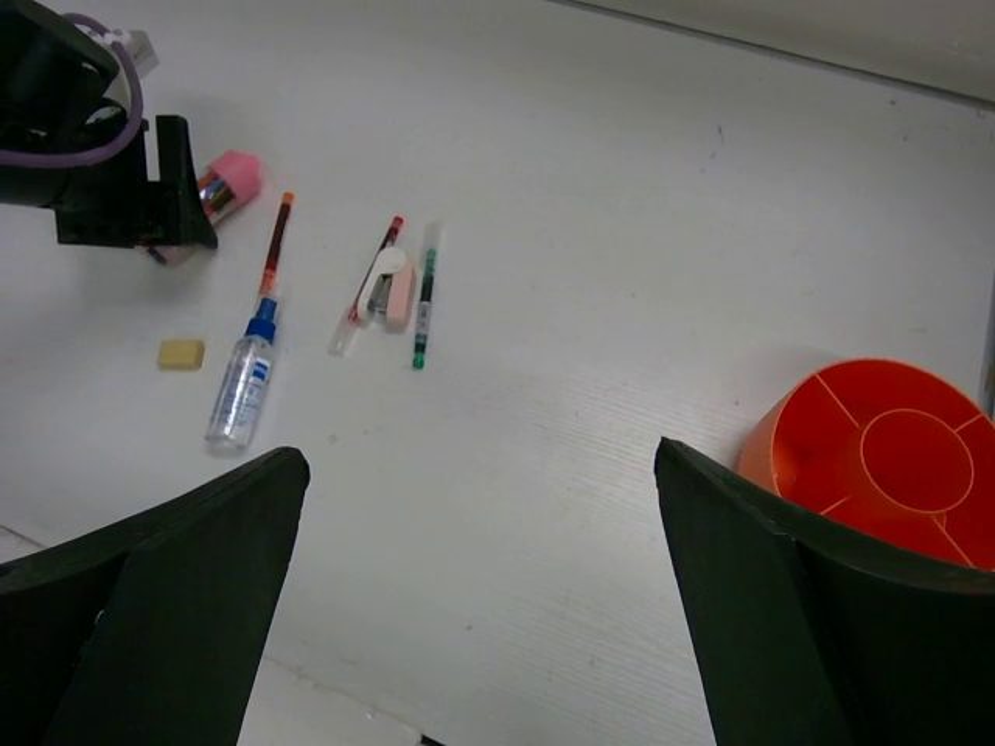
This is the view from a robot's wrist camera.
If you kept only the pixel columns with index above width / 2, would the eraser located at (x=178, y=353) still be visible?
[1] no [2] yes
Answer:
[1]
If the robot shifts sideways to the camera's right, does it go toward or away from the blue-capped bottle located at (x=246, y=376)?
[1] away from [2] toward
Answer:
[1]
